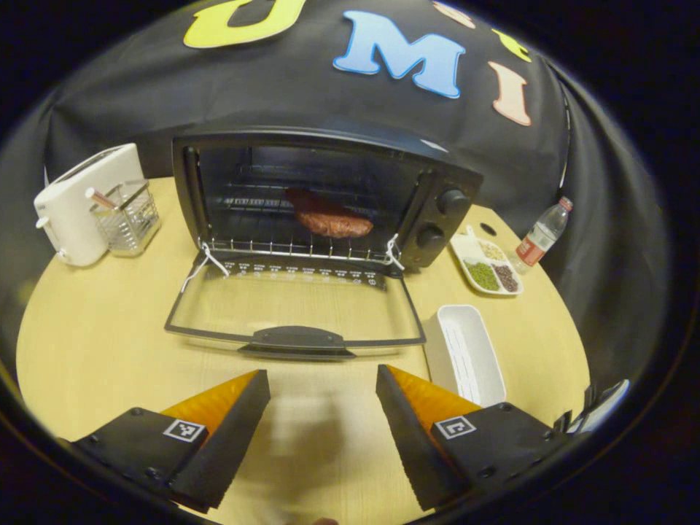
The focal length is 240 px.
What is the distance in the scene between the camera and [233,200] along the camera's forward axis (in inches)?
12.50

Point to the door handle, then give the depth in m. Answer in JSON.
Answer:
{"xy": [297, 340], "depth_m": 0.196}

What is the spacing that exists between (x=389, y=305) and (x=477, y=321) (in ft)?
0.40

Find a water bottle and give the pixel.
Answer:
[542, 234]

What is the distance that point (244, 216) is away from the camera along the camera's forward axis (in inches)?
12.66

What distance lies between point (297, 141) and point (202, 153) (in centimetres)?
10.8

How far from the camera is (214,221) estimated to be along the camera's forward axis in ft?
0.89

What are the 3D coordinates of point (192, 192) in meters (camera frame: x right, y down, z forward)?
(-0.175, -0.093, 0.208)

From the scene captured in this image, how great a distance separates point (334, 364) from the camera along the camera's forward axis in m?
0.22

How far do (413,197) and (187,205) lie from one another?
264 millimetres

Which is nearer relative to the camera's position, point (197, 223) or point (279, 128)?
point (279, 128)

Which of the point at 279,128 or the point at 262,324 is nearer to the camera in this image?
the point at 279,128

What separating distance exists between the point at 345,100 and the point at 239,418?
0.64 meters

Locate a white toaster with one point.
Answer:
[80, 204]

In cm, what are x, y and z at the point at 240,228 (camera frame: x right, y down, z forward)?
(-15.4, -5.6, 30.0)

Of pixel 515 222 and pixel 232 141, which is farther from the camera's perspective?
pixel 515 222

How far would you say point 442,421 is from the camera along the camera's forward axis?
0.228 feet

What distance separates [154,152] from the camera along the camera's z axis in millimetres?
378

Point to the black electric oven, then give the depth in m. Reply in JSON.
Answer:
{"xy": [434, 197], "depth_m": 0.249}

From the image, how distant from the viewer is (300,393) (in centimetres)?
19.2

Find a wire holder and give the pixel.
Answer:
[131,217]

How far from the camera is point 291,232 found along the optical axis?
0.32m

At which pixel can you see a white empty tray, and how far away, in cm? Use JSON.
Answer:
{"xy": [469, 354], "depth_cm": 25.2}
